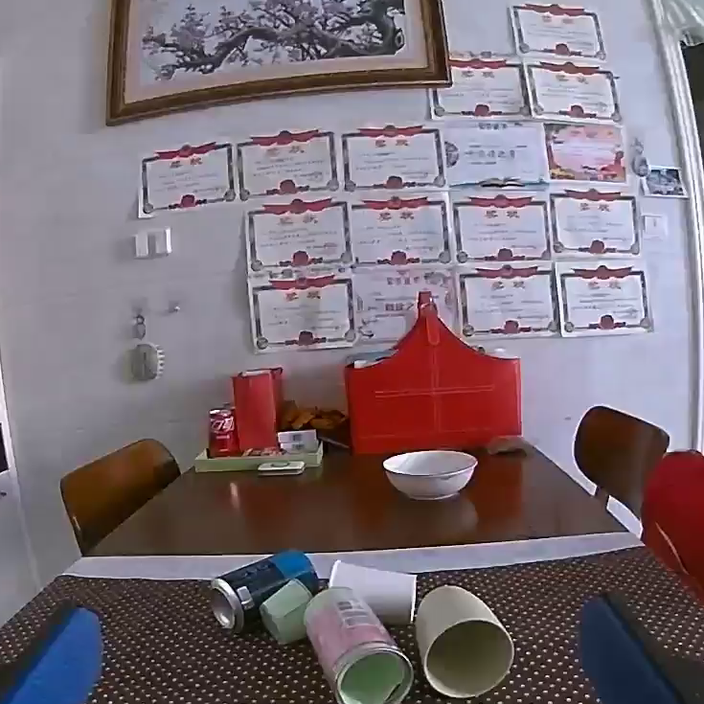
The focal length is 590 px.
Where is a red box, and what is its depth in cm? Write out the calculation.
Position in the image: (435, 394)
Opposite edges: (344, 376), (519, 366)
Size in pixels = √((519 - 344)² + (376 - 366)²) = 175 px
Actual size ≈ 41.6 cm
Depth = focal length · actual size / size in pixels = 590 · 41.6 / 175 = 140.3 cm
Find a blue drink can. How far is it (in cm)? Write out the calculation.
Position in the image: (243, 588)
Opposite edges: (214, 612), (312, 566)
Size in pixels = √((312 - 214)² + (612 - 566)²) = 108 px
Actual size ≈ 12.2 cm
Depth = focal length · actual size / size in pixels = 590 · 12.2 / 108 = 66.6 cm
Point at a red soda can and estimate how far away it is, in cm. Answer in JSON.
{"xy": [222, 420], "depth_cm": 144.1}
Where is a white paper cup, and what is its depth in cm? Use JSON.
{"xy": [387, 593], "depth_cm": 59.3}
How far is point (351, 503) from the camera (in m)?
1.05
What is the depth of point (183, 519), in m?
1.02
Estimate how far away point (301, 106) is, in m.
1.44
